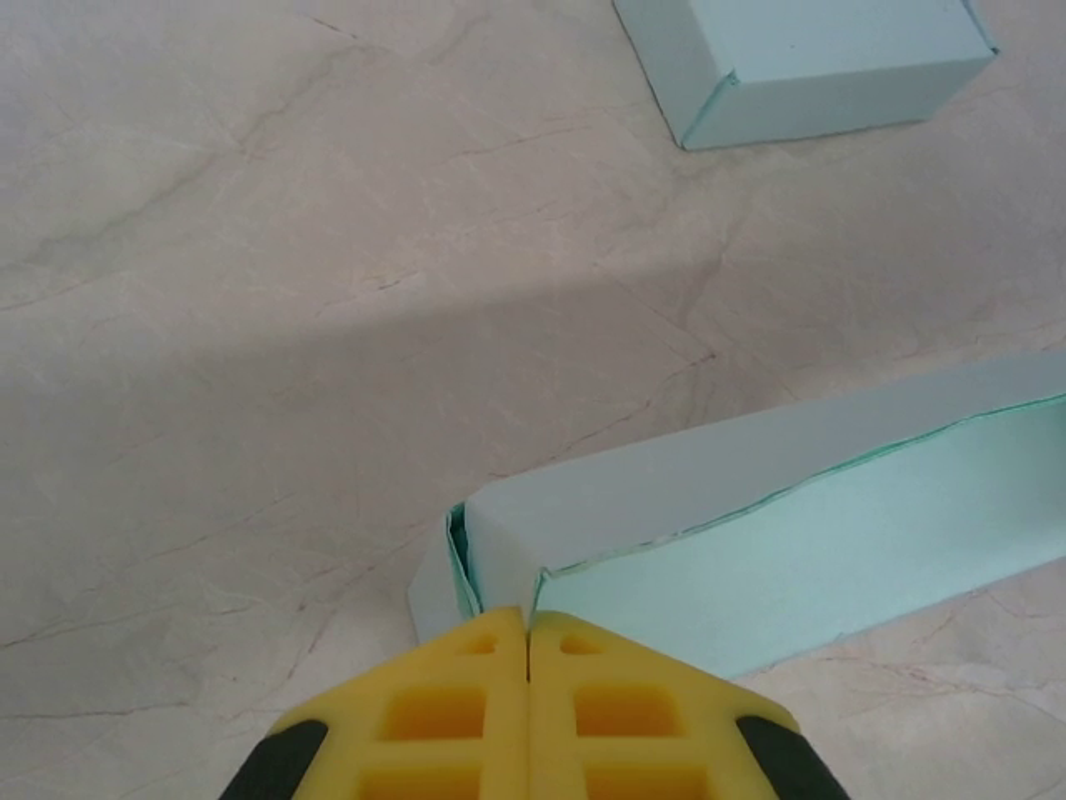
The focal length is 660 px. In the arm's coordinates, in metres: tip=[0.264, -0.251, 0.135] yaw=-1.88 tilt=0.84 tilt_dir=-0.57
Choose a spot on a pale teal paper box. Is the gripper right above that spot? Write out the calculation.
Pale teal paper box: at (742, 70)
Going straight down, the gripper lands at: (420, 643)
Error right in the image ≈ 0.106 m
Error up in the image ≈ 0.205 m
Image right, in the arm's axes = (cos(yaw), sin(yaw)) = (cos(-1.88), sin(-1.88)) = (-0.304, -0.953)
Image up, in the arm's axes = (-sin(yaw), cos(yaw)) = (0.953, -0.304)
Move = error right × image right + error up × image up = 0.106 × (-0.304, -0.953) + 0.205 × (0.953, -0.304) = (0.163, -0.163) m
Goal = tip + move = (0.264, -0.251) + (0.163, -0.163) = (0.427, -0.414) m
Distance to move = √(0.163² + (-0.163)²) = 0.231 m
Lined up (within 0.02 m)? 0.231 ≥ 0.02, so no
